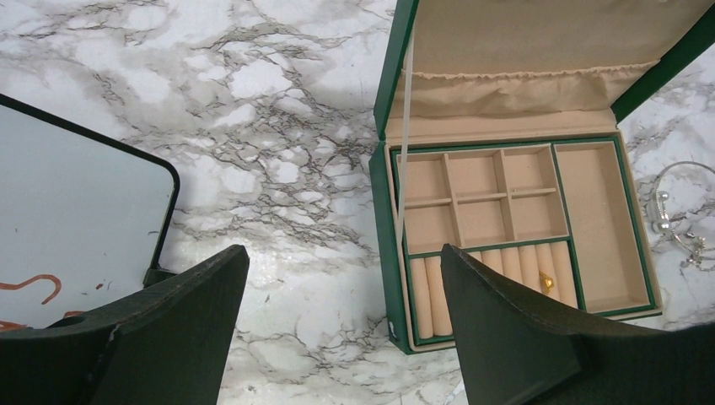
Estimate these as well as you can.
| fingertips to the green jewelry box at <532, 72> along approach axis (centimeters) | 17 |
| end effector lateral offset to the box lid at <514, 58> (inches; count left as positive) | -5 |
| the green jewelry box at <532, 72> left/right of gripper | right |
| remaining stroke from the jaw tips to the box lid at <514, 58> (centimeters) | 17 |
